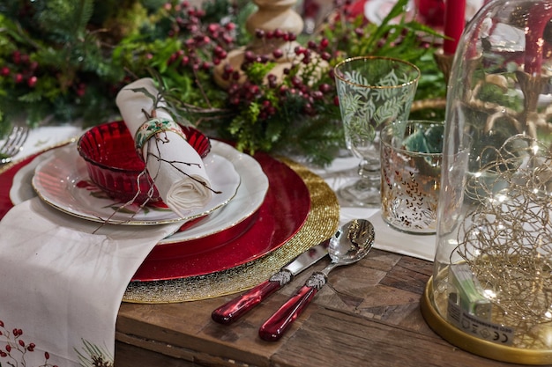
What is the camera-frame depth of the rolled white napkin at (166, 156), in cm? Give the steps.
Opposite edges: (128, 84), (199, 210)
Actual size across the view ≈ 16.3 cm
Apparent size = √((199 - 128)² + (210 - 84)²) = 145 px
Focal length ≈ 720 px
Distance = focal length · actual size / apparent size = 720 · 16.3 / 145 = 80.9 cm
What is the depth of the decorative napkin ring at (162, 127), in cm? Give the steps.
Opposite edges: (134, 144), (180, 126)
Actual size across the view ≈ 5.9 cm
Apparent size = √((180 - 134)² + (144 - 126)²) = 49 px
Distance = focal length · actual size / apparent size = 720 · 5.9 / 49 = 86.7 cm
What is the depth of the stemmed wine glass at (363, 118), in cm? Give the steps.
Opposite edges: (375, 56), (375, 206)
Actual size across the view ≈ 20.7 cm
Apparent size = 206 - 56 = 150 px
Distance = focal length · actual size / apparent size = 720 · 20.7 / 150 = 99.4 cm
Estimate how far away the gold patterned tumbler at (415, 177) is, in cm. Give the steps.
Opposite edges: (413, 120), (405, 232)
Actual size across the view ≈ 13.8 cm
Apparent size = √((413 - 405)² + (232 - 120)²) = 112 px
Distance = focal length · actual size / apparent size = 720 · 13.8 / 112 = 88.7 cm
